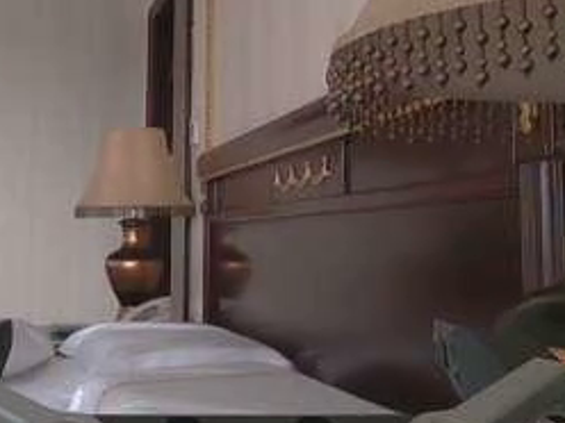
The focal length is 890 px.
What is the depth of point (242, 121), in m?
2.610
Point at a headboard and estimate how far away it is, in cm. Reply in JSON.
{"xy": [347, 242], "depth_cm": 163.7}
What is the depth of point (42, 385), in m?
1.993
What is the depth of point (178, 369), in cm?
178.7
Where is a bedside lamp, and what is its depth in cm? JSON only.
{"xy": [135, 183], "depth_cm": 315.6}
